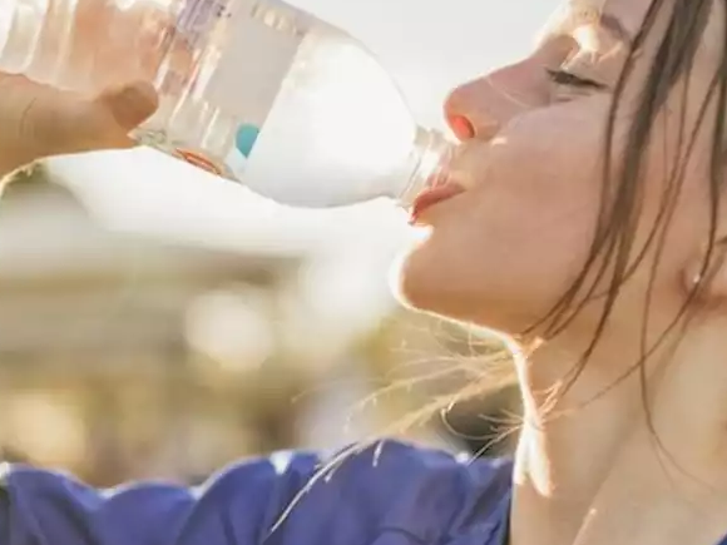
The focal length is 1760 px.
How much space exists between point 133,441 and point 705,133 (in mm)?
6573

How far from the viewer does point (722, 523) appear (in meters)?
1.49

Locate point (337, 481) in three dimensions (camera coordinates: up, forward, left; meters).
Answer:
(-0.20, 1.72, 0.03)

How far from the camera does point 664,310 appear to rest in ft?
5.18

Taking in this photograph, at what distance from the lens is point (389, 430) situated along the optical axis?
179 cm

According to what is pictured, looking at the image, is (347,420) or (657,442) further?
(347,420)

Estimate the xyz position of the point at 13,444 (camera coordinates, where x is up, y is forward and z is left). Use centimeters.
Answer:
(-77, 788, 156)

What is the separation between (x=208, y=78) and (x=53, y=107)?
26cm

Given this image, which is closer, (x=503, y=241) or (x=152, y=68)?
(x=503, y=241)

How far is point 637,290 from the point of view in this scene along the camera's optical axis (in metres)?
1.57

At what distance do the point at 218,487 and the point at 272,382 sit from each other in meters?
6.74

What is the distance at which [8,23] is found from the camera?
82.2 inches

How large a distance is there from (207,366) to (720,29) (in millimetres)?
6705

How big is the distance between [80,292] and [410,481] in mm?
6104

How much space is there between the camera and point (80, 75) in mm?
1999

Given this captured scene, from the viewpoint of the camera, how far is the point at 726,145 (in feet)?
5.20

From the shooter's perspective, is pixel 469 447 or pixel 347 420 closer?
pixel 347 420

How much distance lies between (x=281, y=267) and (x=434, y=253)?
6.32 metres

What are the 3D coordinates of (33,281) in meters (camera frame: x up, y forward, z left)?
(-0.04, 7.69, 1.44)

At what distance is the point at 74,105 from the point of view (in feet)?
5.62

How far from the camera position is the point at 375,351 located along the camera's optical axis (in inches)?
293

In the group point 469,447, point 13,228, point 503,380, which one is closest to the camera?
point 503,380

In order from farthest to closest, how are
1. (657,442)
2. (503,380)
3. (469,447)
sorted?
(469,447), (503,380), (657,442)
